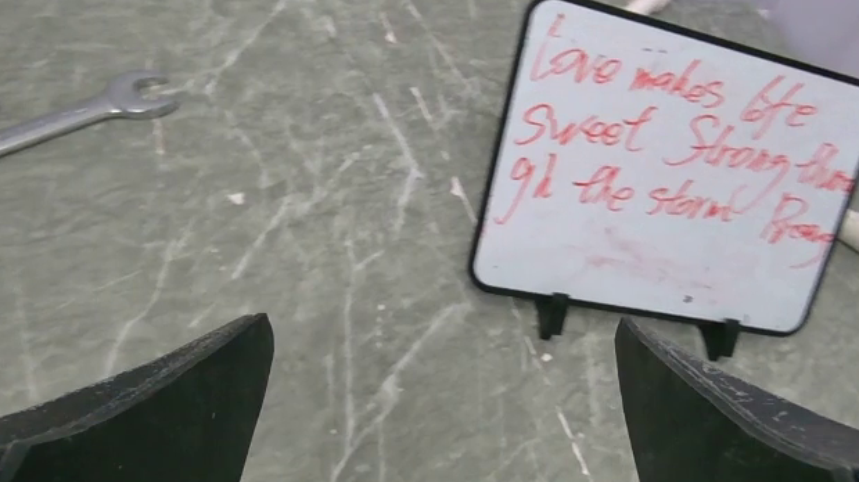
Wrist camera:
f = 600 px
Would tapping the stand at column 719, row 333 from the left move it closer to the middle of the image?
A) yes B) no
-> B)
Would turning the camera left reduce the error in centring the whiteboard at column 682, row 140?
A) no B) yes
-> A)
